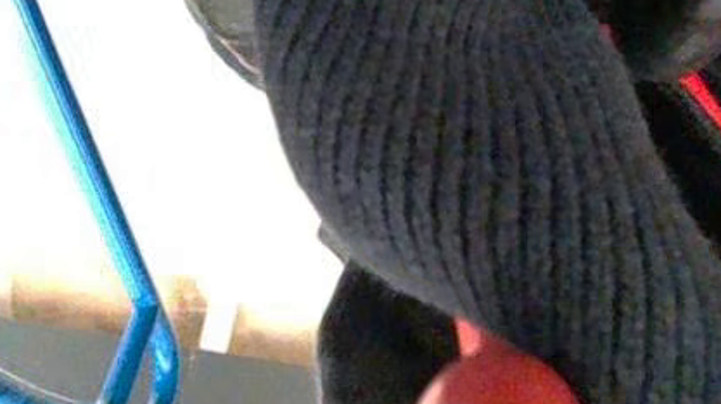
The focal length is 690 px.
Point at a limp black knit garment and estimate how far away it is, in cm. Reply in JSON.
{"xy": [469, 144], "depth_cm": 5.6}
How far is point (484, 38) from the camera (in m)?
0.058
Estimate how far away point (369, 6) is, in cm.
5.6
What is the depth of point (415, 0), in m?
0.056
